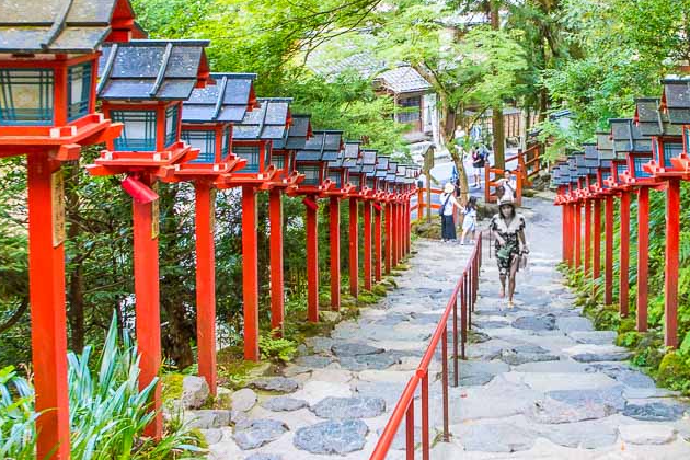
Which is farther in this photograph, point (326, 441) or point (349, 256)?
point (349, 256)

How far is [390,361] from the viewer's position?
1016cm

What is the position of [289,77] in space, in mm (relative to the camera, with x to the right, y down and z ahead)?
(-920, -2598, 15405)

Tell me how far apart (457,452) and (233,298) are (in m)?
7.00

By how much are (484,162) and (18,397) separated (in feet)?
95.2

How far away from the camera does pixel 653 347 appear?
378 inches

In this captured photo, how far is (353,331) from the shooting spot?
12577 mm

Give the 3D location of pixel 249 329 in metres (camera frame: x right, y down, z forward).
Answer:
(-0.96, 1.01, 9.46)

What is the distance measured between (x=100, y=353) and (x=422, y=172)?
23.2 m

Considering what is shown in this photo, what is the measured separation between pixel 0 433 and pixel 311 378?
4478mm

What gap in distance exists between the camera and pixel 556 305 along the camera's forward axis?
1565cm

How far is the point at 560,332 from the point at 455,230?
1772cm

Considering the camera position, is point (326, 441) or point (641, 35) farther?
point (641, 35)

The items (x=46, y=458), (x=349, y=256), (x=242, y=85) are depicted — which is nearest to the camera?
(x=46, y=458)

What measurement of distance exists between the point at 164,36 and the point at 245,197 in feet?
11.0

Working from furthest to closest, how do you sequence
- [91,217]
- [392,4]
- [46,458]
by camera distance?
[392,4] → [91,217] → [46,458]

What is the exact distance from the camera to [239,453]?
6.84m

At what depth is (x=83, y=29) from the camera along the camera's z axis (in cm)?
508

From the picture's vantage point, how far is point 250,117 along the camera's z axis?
9.63 meters

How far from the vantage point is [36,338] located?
16.8 feet

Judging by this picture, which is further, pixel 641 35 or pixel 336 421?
pixel 641 35

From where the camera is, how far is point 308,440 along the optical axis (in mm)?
7053

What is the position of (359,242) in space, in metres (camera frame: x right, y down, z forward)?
(0.33, 0.26, 18.91)
